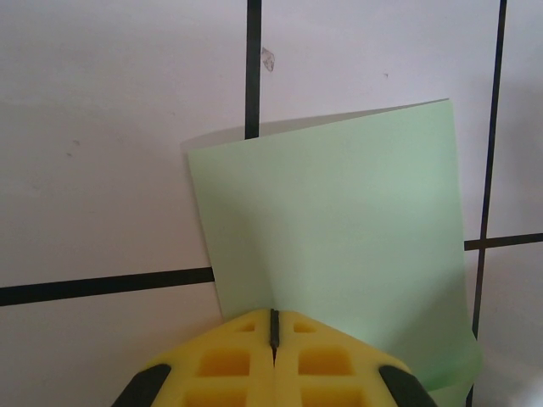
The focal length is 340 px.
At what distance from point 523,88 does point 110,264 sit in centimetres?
16.2

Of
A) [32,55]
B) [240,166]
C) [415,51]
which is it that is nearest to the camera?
[32,55]

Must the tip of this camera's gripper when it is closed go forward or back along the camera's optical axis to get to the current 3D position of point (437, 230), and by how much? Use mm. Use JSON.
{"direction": "forward", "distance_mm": 27}

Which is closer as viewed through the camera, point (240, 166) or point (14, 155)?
point (14, 155)

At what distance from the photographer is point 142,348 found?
0.267 feet

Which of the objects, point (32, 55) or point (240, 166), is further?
point (240, 166)

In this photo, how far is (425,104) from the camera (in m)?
0.11

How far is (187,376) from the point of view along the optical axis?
0.06 m

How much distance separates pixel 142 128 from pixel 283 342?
5.7 cm

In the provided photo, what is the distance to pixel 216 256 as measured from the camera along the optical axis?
3.43 inches

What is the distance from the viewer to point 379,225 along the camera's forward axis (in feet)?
0.36

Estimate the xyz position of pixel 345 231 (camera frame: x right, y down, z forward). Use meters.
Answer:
(0.023, 0.008, 0.104)

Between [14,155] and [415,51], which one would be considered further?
[415,51]

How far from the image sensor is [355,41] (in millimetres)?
98

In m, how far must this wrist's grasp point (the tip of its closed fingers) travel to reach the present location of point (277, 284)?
0.01

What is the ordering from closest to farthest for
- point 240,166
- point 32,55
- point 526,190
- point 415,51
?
point 32,55 < point 240,166 < point 415,51 < point 526,190

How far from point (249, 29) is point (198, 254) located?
2.31 inches

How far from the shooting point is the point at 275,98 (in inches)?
3.52

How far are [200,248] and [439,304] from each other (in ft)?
0.31

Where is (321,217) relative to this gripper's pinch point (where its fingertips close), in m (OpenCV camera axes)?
(0.014, -0.031, 0.006)

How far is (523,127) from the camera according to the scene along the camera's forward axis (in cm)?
13.6

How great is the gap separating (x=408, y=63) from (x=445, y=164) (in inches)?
1.51

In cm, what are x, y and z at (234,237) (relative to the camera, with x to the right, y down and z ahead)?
(-0.9, 0.9, 8.9)

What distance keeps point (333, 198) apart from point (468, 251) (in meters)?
0.07

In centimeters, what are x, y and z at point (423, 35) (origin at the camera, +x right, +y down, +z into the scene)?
(5.0, -5.6, 10.9)

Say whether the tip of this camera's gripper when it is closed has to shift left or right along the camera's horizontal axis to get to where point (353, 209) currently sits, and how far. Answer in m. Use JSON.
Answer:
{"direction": "right", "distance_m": 0.024}

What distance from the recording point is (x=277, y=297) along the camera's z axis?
96mm
